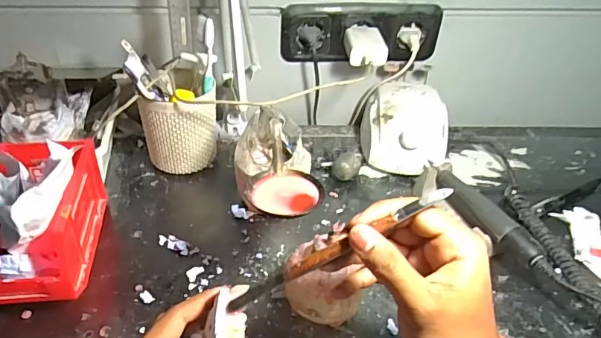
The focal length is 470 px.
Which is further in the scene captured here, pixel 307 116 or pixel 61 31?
pixel 307 116

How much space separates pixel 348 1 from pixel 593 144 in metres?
0.41

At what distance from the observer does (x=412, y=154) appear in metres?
0.60

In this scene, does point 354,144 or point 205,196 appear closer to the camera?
point 205,196

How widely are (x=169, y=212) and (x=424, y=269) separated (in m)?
0.32

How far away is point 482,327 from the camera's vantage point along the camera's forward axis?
0.30 m

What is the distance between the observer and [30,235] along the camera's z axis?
385 mm

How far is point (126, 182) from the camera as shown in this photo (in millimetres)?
579

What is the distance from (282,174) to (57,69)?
1.311ft

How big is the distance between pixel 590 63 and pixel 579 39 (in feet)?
0.14

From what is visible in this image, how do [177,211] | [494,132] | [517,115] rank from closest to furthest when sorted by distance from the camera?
1. [177,211]
2. [494,132]
3. [517,115]

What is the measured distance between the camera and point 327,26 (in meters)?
0.65

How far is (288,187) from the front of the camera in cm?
43.3

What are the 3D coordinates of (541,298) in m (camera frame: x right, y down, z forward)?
(0.238, 0.130, 0.474)

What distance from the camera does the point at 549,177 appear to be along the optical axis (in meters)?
0.64

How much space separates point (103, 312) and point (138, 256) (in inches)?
2.86

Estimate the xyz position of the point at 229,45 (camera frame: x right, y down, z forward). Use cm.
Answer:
(-8.8, -15.1, 57.8)

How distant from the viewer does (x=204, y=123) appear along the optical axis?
57.0cm

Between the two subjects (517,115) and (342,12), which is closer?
(342,12)

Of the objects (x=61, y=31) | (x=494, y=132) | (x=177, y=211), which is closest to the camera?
(x=177, y=211)

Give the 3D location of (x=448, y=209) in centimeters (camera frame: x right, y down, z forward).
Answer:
(17.1, 4.8, 55.5)

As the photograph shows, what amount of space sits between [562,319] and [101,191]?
505 mm

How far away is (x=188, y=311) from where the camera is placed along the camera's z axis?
345 mm
